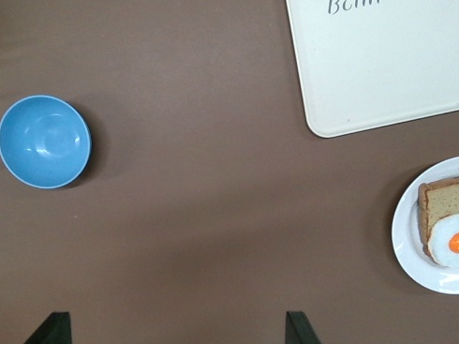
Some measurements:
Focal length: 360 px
Q1. distance camera the fried egg
Answer in inches. Round it. Answer in a sentence.
A1. Judging by eye, the fried egg is 22 inches from the camera.

Q2. How far back from the lens is the blue bowl? Answer in inches. Round it. Answer in a sentence.
A2. From the lens, the blue bowl is about 22 inches away.

Q3. Any idea how wide the blue bowl is? Answer in inches. Round it. Answer in a sentence.
A3. Side to side, the width of the blue bowl is about 5 inches.

